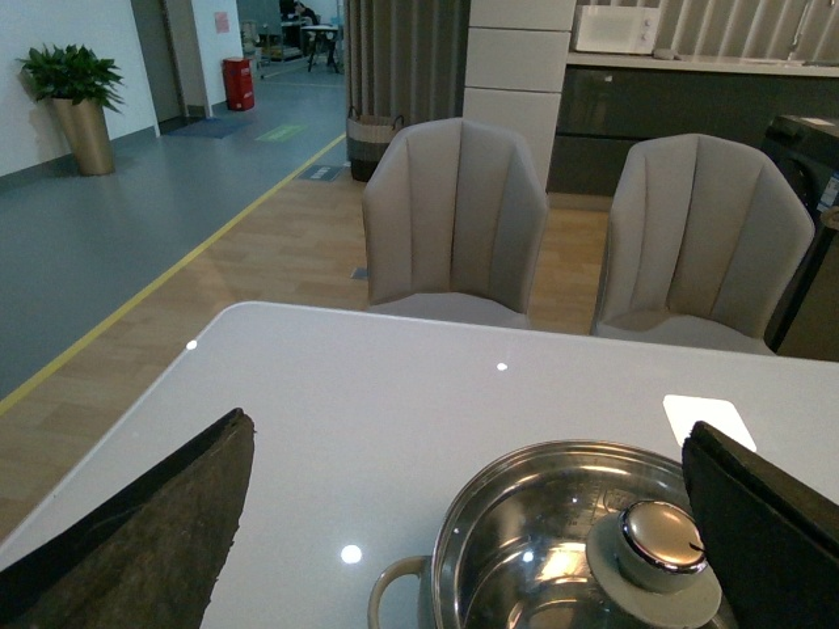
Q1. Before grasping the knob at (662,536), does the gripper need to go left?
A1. no

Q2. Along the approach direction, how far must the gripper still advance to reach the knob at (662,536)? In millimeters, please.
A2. around 100 mm

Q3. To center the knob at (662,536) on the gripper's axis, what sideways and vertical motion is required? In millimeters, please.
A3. right: 118 mm; down: 161 mm

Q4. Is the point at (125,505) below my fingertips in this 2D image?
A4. yes

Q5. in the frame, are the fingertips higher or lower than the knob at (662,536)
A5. higher

